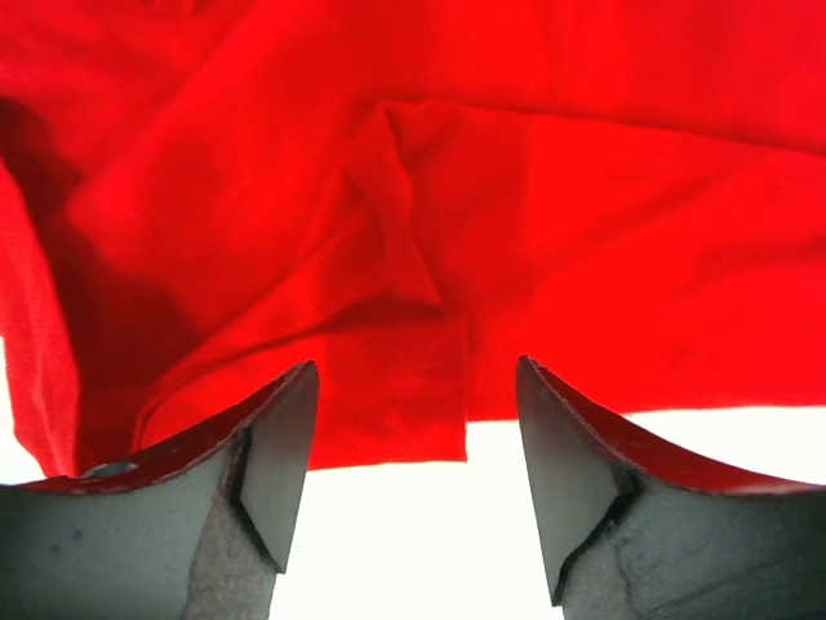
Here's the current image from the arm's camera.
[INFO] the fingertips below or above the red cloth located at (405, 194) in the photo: below
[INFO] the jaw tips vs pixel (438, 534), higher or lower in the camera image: higher
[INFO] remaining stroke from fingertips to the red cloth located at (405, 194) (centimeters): 5
